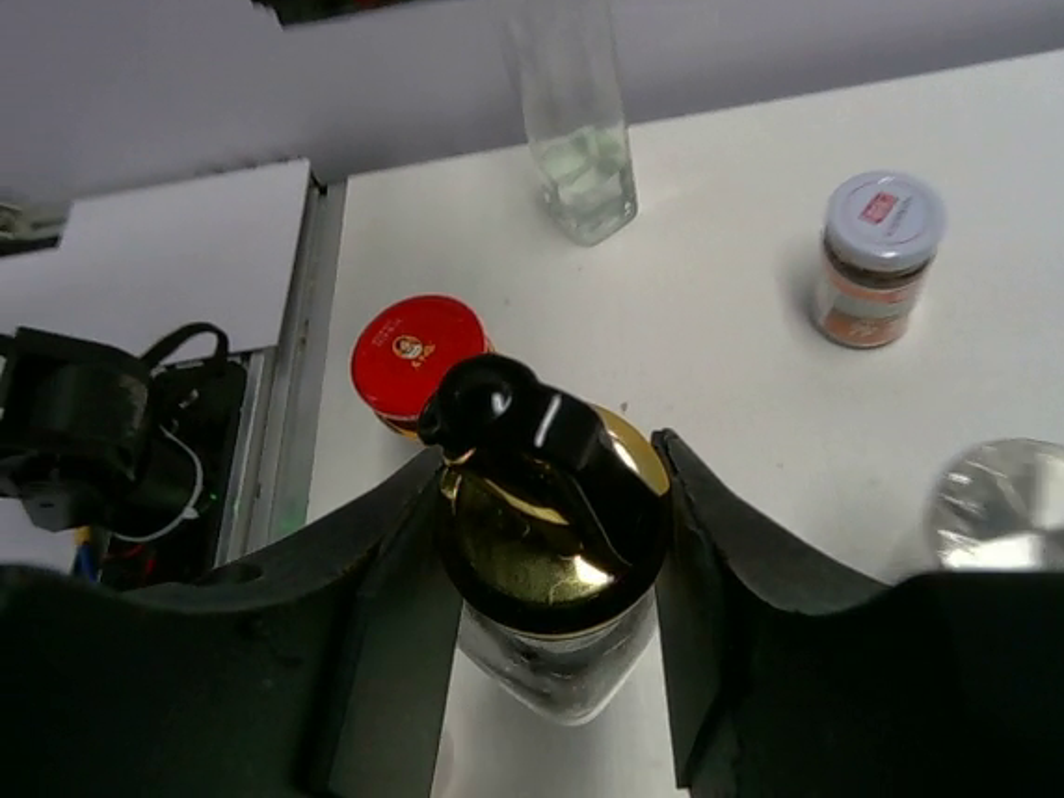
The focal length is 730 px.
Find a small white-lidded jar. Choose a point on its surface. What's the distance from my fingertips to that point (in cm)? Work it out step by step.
Where the fingertips would meet: pixel (564, 444), depth: about 14.9 cm
Small white-lidded jar: pixel (886, 220), depth: about 38.8 cm
Forward = object depth - fingertip depth = 38.8 - 14.9 = 23.9 cm
Right of the fingertips: about 16.2 cm
Down from the fingertips: about -9.3 cm
Straight-line distance = sqrt(forward^2 + right^2 + down^2) = sqrt(23.9^2 + 16.2^2 + (-9.3)^2) = 30.3 cm
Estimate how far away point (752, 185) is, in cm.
53.9
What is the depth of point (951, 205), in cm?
50.3
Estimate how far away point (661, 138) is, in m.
0.578
